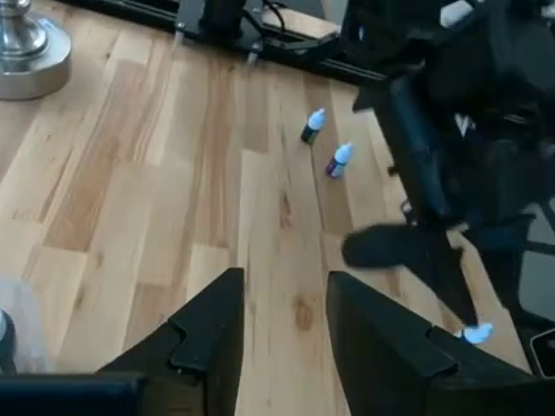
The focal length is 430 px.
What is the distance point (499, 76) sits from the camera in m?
0.280

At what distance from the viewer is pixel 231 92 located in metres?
0.582

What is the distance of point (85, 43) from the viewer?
541 millimetres

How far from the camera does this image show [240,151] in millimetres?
513

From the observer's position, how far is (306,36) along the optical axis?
0.699 m

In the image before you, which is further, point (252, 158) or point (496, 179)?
point (252, 158)

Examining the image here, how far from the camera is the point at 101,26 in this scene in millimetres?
576

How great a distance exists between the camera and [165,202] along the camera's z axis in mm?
427

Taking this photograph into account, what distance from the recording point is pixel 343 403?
0.362 metres

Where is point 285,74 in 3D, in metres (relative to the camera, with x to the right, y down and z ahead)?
(0.011, -0.205, 0.659)

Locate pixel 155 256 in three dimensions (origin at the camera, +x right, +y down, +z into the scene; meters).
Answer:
(-0.113, 0.045, 0.386)

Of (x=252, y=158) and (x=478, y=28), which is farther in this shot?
(x=252, y=158)

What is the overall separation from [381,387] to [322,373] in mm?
319

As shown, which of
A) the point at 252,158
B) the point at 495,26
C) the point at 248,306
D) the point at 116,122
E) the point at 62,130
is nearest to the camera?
the point at 495,26

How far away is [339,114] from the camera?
2.099ft

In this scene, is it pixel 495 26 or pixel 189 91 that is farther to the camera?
pixel 189 91

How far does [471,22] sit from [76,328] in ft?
1.179

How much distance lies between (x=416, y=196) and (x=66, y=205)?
1.014 feet

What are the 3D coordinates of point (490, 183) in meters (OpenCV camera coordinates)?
(0.147, -0.017, 0.303)

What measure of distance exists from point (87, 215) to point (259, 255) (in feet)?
0.553

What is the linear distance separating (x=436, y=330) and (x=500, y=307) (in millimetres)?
489

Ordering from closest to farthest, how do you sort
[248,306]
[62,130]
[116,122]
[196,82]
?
[248,306] < [62,130] < [116,122] < [196,82]

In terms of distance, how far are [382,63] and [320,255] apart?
203mm
